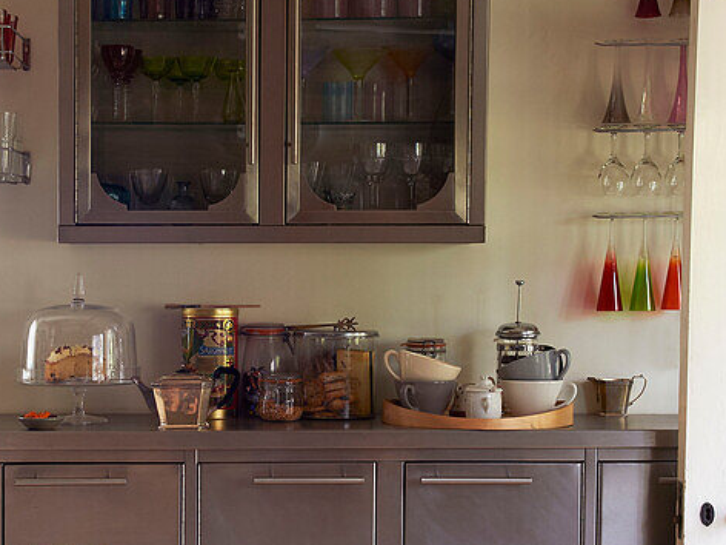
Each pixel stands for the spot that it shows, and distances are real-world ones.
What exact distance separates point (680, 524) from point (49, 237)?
6.07 ft

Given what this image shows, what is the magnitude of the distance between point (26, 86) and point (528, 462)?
171 centimetres

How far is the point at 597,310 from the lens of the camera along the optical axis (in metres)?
3.55

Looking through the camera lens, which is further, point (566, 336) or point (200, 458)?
point (566, 336)

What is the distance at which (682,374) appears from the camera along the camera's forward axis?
305 cm

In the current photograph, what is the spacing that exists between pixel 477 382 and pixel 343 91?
2.74ft

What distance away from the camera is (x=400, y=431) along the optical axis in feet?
10.1

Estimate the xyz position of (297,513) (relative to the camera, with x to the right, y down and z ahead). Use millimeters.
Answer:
(-162, 596, 3043)

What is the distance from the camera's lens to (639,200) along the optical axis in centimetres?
358

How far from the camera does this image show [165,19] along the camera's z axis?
324cm

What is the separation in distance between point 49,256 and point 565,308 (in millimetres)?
1468

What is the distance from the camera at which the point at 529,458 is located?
308 cm

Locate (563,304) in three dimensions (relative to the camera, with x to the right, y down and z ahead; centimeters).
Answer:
(57, 9, 357)

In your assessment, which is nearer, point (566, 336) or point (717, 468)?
point (717, 468)

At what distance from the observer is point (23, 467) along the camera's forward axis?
3.00 metres

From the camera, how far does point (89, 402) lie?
3486 millimetres

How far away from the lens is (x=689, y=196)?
3036 mm

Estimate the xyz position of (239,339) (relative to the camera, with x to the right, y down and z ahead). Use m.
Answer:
(-0.35, 0.19, 3.43)

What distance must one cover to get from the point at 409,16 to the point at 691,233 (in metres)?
0.91

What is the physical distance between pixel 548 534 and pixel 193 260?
123cm
